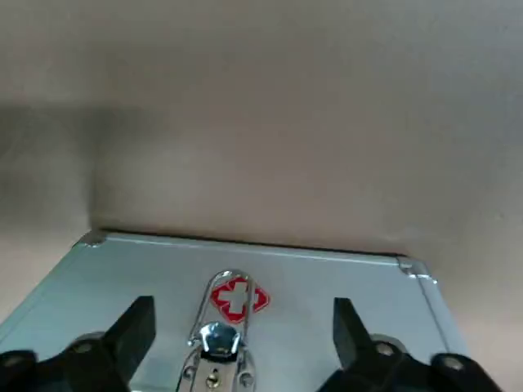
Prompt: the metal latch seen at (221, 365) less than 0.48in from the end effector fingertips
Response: nope

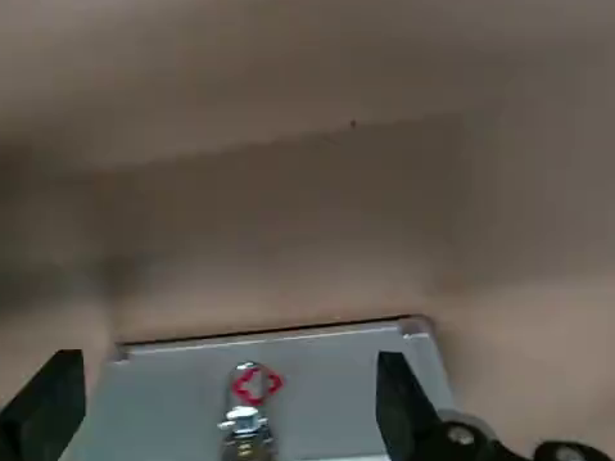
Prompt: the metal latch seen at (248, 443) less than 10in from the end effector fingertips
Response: yep

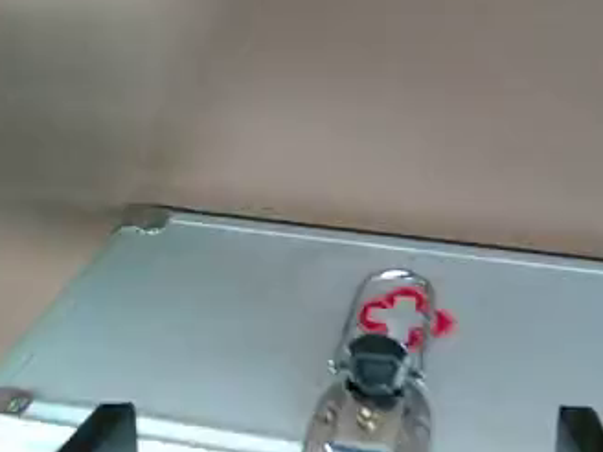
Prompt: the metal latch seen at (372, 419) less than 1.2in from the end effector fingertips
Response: nope

